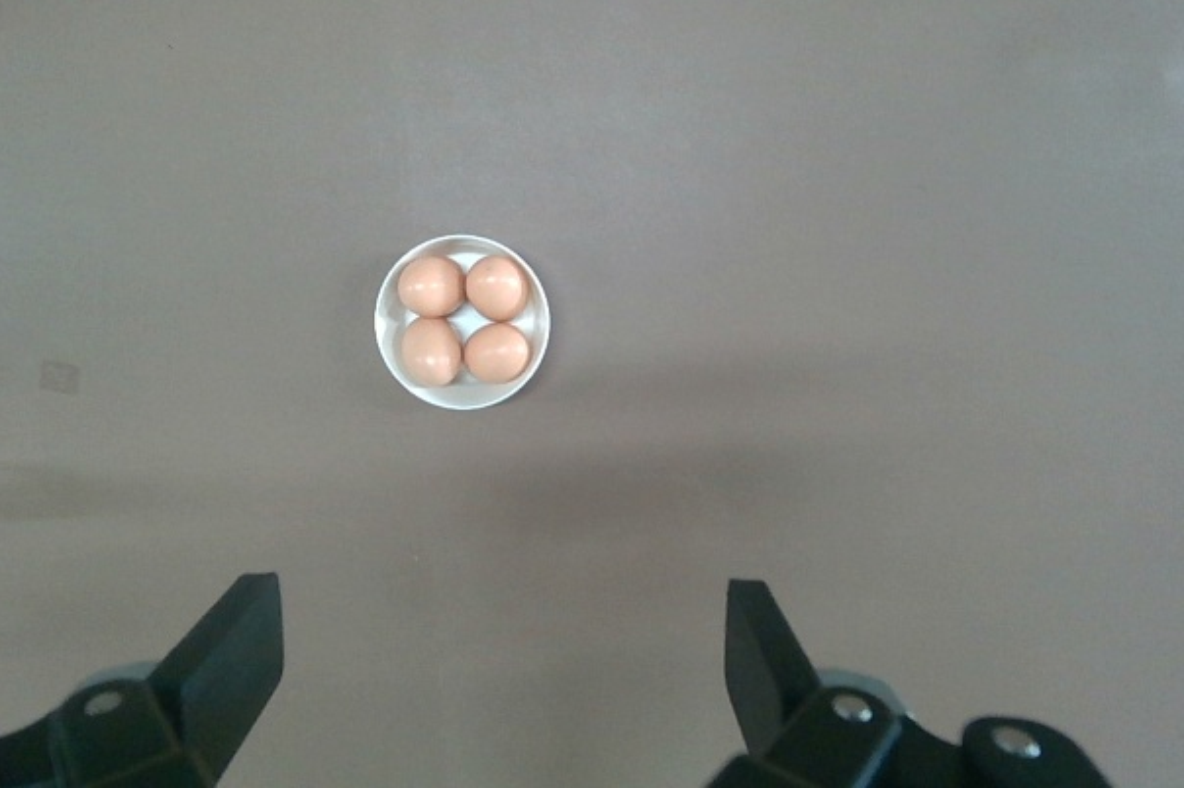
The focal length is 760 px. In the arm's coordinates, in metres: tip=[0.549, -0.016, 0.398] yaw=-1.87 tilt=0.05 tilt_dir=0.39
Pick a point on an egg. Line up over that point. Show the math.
Egg: at (498, 289)
Going straight down, the gripper lands at: (559, 359)
Gap right in the picture ≈ -0.038 m
Gap up in the picture ≈ 0.054 m
Picture right, in the arm's axes = (cos(yaw), sin(yaw)) = (cos(-1.87), sin(-1.87)) = (-0.295, -0.956)
Picture up, in the arm's axes = (-sin(yaw), cos(yaw)) = (0.956, -0.295)
Move = gap right · picture right + gap up · picture up = -0.038 · (-0.295, -0.956) + 0.054 · (0.956, -0.295) = (0.063, 0.020) m
Target = tip + move = (0.549, -0.016) + (0.063, 0.020) = (0.612, 0.004) m
Length of the move = √(0.063² + 0.020²) = 0.066 m
Lined up to begin with (within 0.02 m)? 0.066 ≥ 0.02, so no
